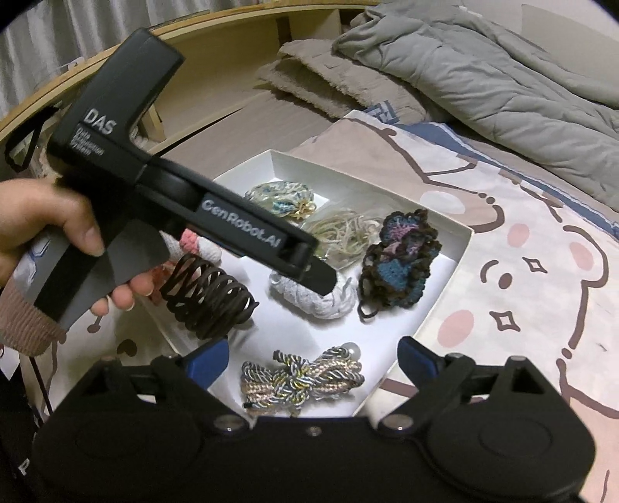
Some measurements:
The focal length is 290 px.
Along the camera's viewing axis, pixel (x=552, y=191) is 354 millimeters out.
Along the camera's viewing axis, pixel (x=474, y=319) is 246 millimeters out.
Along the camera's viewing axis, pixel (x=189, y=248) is 299 millimeters out.
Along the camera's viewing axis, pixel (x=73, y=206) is 83 millimeters out.
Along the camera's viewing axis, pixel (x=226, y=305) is 244 millimeters out.
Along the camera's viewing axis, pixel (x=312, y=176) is 386 millimeters out.
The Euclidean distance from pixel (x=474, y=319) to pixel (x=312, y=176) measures 275 millimeters.
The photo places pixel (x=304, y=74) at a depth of 630 millimeters.
